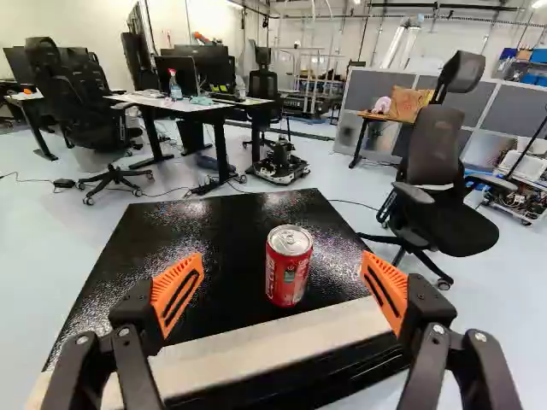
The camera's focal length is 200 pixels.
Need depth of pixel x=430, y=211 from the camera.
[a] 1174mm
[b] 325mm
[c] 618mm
[a] 1174mm
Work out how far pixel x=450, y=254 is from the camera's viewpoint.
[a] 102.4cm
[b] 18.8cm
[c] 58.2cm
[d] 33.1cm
[a] 102.4cm
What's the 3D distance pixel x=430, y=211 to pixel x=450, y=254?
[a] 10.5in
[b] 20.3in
[a] 10.5in
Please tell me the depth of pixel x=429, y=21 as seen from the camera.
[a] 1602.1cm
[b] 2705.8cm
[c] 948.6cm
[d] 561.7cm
[d] 561.7cm
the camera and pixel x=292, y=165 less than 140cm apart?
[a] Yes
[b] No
[b] No
